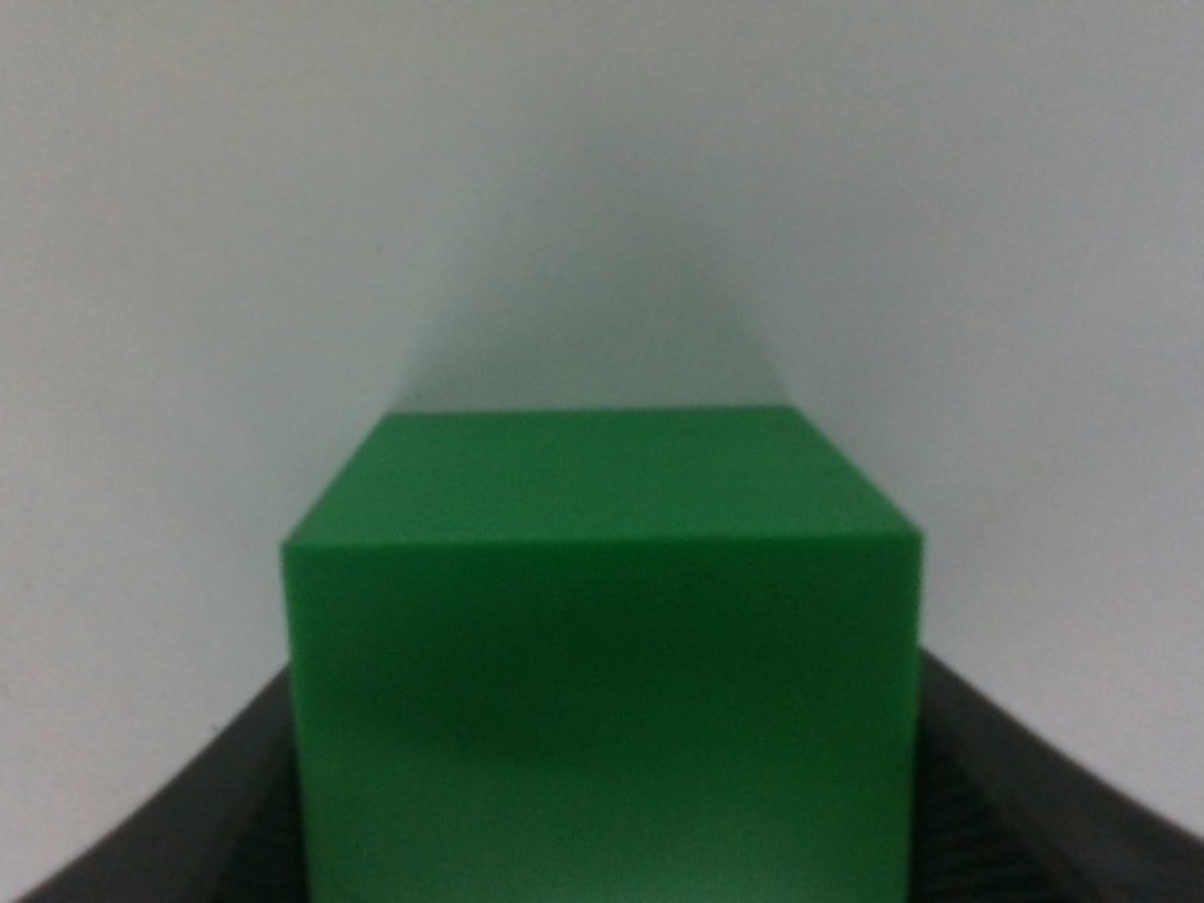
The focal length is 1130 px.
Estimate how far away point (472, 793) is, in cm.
9.6
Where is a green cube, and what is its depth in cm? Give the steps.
Pixel: (603, 588)
Edge pixels: (294, 654), (914, 654)
Size in pixels = 914 - 294 = 620 px
True size: about 5.1 cm
Distance = focal length * true size / size in pixels = 1130 * 5.1 / 620 = 9.3 cm
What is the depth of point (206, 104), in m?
0.136
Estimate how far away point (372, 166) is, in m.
0.138
